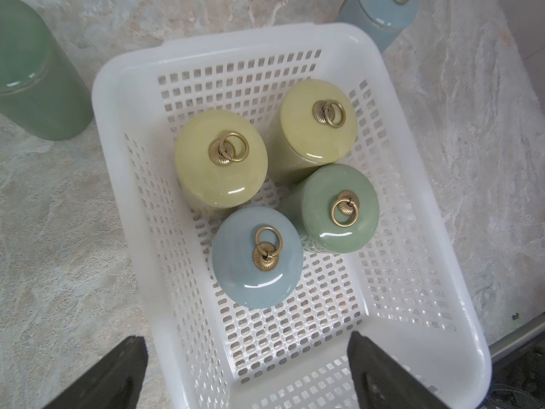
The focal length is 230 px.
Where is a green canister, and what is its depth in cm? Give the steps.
Location: (331, 209)
Edge pixels: (310, 175), (359, 248)
Apparent size = √((359 - 310)² + (248 - 175)²) = 88 px
Physical size ≈ 7.8 cm
Depth = focal length · physical size / apparent size = 230 · 7.8 / 88 = 20.4 cm
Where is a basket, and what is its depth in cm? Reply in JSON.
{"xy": [240, 357], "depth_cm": 25.8}
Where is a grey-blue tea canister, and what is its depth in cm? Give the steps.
Location: (256, 257)
Edge pixels: (211, 257), (302, 257)
Apparent size = 302 - 211 = 91 px
Physical size ≈ 7.6 cm
Depth = focal length · physical size / apparent size = 230 · 7.6 / 91 = 19.2 cm
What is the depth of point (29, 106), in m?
0.192
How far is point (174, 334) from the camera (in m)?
0.160
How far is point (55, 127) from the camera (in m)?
0.228
